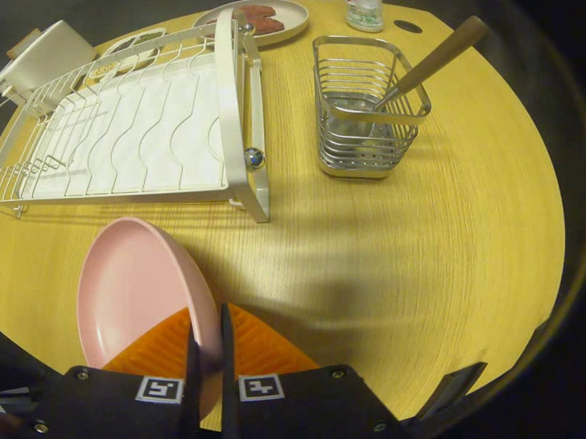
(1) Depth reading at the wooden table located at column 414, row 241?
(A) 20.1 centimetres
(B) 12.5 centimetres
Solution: (A)
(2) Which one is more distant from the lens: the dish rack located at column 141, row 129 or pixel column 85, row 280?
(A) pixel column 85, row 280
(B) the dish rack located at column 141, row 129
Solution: (B)
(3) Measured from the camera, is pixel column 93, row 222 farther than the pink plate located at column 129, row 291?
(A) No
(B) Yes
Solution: (B)
